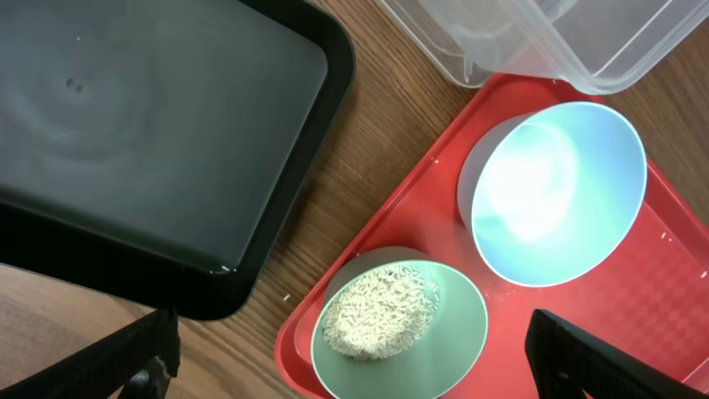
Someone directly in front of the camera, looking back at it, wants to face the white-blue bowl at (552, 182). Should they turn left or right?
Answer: Left.
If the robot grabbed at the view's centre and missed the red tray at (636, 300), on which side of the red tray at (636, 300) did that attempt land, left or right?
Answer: Left.
